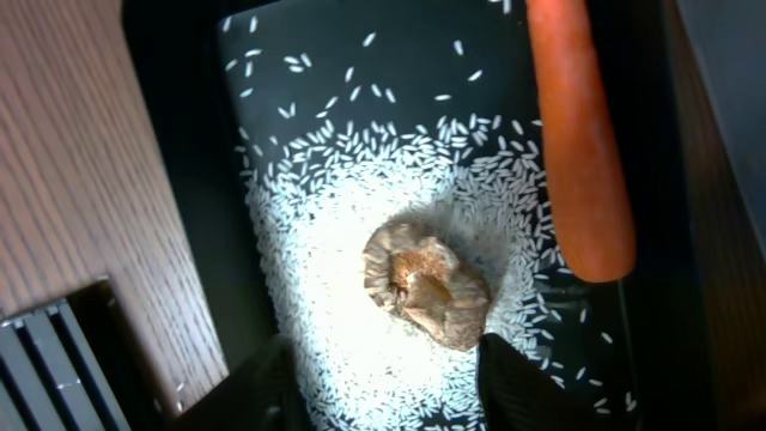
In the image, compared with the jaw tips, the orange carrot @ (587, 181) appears higher.
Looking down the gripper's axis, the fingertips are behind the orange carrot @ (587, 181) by 0.07 m.
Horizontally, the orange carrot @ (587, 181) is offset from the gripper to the right.
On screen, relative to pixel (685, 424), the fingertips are higher.
